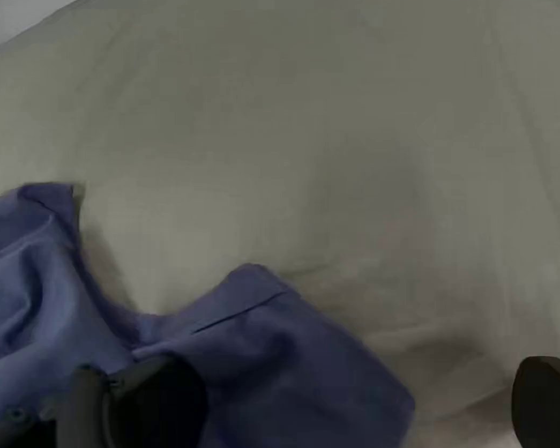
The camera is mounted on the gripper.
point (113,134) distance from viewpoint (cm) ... 15
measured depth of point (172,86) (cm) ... 16
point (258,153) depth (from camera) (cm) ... 13
